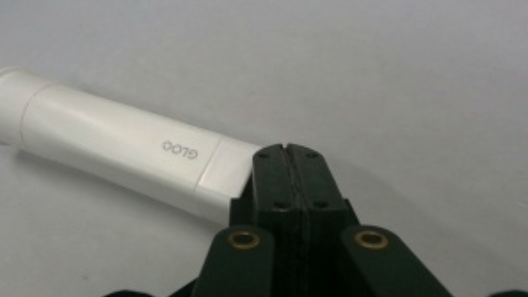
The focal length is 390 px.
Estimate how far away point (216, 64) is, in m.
0.145
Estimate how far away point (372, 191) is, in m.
0.111
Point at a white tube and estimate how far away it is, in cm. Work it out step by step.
Location: (164, 157)
Opposite edges: (99, 175), (122, 106)
Size in the image = sqrt((122 - 99)**2 + (175 - 106)**2) = 73 px
Physical size ~ 1.9 cm
Depth = focal length * physical size / size in the image = 390 * 1.9 / 73 = 10.2 cm
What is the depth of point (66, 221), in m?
0.118
